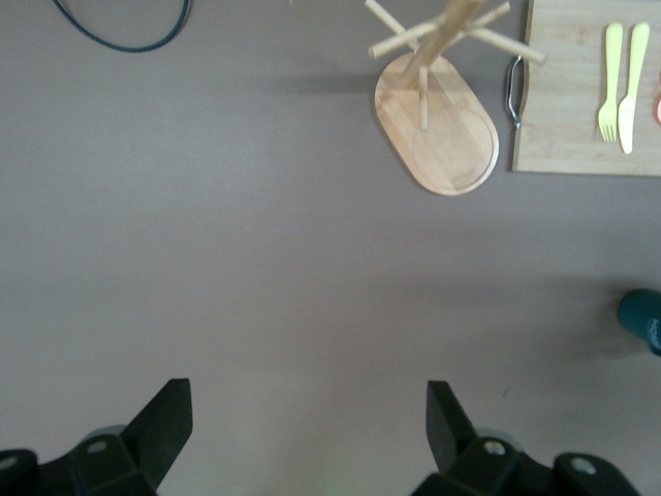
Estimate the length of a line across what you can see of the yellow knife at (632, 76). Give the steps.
Real size ~ 16.8 cm
Edge pixels: (622, 148), (641, 22)
Size in the image = sqrt((641 - 622)**2 + (148 - 22)**2) = 127 px
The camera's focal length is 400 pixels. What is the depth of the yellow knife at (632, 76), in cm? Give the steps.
Depth = focal length * real size / size in the image = 400 * 16.8 / 127 = 52.9 cm
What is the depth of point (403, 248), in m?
0.618
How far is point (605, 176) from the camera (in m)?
0.601
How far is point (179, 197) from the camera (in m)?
0.603
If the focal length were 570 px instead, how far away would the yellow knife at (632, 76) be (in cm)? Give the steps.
Depth = focal length * real size / size in the image = 570 * 16.8 / 127 = 75.4 cm
